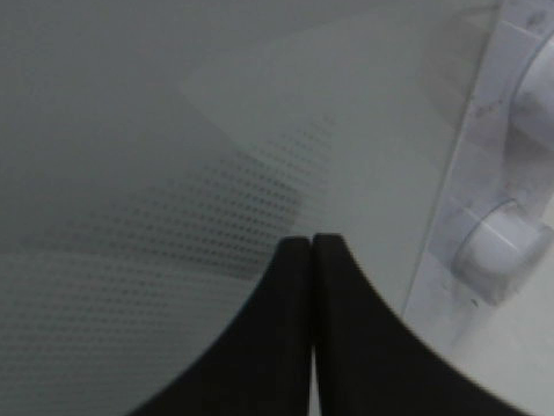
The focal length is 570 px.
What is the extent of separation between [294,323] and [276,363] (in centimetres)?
1.2

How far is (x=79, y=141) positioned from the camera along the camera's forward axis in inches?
3.65

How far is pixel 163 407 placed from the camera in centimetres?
6.5

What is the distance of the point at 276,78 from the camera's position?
0.111 m

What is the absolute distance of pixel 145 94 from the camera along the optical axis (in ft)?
0.312

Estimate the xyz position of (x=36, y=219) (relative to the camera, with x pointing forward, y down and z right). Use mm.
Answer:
(96, 2, -39)

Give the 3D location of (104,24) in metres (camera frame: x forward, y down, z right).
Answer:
(0.085, -0.027, -0.025)

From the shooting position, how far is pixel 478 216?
232mm

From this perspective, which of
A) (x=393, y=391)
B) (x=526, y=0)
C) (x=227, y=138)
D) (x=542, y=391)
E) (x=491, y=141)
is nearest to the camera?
(x=393, y=391)

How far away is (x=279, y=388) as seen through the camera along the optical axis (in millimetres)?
68

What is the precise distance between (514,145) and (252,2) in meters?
0.150

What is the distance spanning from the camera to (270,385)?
0.069 m

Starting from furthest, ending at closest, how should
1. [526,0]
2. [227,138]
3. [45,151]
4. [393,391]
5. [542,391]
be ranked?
[542,391]
[526,0]
[227,138]
[45,151]
[393,391]

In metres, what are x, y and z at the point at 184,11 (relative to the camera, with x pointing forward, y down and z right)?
(0.091, -0.032, -0.015)

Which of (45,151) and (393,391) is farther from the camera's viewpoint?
(45,151)

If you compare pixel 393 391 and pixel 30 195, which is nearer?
pixel 393 391

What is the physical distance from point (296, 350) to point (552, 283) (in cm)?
34.6

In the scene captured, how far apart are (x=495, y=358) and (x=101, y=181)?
0.299m

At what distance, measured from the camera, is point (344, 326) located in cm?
8.4

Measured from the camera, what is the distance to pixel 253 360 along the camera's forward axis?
0.075 metres

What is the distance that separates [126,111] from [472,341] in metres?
0.305
